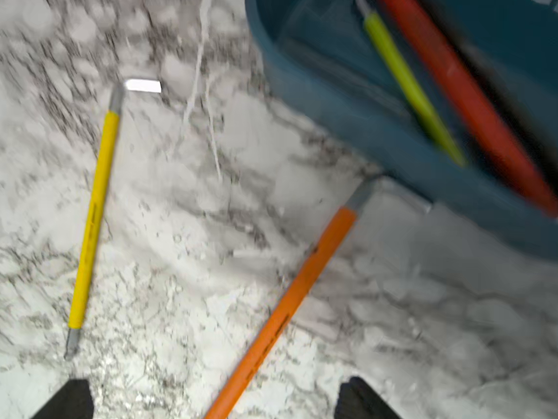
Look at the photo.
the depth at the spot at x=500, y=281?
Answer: Roughly 8.9 inches.
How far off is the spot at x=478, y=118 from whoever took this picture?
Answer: About 8.6 inches from the camera.
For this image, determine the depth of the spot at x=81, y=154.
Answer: Approximately 8.9 inches.
